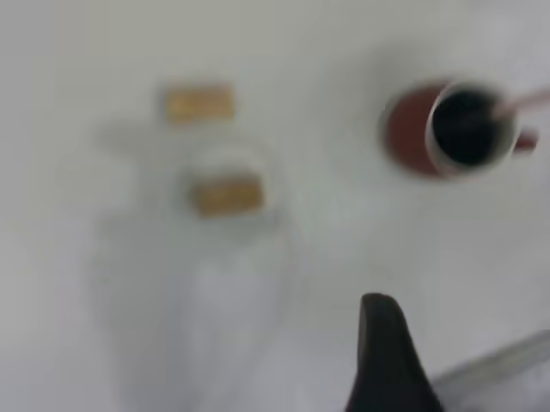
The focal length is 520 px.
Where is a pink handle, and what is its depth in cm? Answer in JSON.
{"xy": [526, 143], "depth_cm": 49.3}
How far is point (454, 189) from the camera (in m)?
0.525
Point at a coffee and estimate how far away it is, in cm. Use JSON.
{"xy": [465, 128], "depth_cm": 47.1}
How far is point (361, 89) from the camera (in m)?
0.500
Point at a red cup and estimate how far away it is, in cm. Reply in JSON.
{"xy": [411, 142], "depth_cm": 45.8}
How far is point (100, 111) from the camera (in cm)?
45.5
